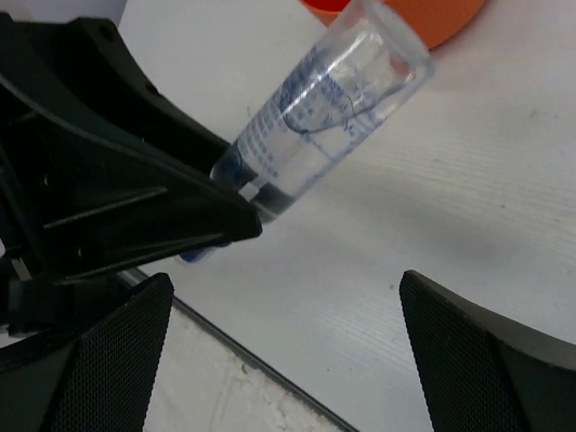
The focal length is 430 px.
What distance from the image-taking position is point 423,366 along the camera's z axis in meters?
0.126

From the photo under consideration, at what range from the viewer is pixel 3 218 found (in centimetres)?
16.0

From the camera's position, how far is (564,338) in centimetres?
26.0

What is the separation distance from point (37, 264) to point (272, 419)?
0.276 m

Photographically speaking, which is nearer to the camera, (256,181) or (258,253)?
(256,181)

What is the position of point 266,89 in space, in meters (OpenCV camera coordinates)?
(-0.022, -0.135, 0.455)

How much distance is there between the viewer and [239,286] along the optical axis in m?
0.430

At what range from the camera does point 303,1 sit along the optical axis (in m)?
0.320

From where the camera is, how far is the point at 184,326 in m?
0.461

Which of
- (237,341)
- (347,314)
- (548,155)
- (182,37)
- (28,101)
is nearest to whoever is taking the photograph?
(28,101)

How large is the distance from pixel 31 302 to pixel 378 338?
0.350m

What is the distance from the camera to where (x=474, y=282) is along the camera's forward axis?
0.975ft

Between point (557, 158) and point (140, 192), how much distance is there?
0.265 m

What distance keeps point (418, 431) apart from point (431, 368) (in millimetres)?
221

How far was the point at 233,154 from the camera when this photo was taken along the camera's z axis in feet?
0.493

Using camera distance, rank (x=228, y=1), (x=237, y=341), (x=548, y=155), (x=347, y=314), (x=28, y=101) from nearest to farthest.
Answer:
(x=28, y=101)
(x=548, y=155)
(x=347, y=314)
(x=237, y=341)
(x=228, y=1)

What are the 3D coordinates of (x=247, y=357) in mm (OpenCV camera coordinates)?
(-39, 136, 406)

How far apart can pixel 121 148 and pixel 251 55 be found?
14.44 inches

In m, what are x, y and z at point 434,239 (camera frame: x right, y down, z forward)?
(0.110, 0.018, 0.319)

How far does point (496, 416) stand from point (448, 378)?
0.024 meters

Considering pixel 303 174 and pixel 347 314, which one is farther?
pixel 347 314

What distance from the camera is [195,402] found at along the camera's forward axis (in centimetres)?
43.2

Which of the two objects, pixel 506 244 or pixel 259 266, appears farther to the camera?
pixel 259 266
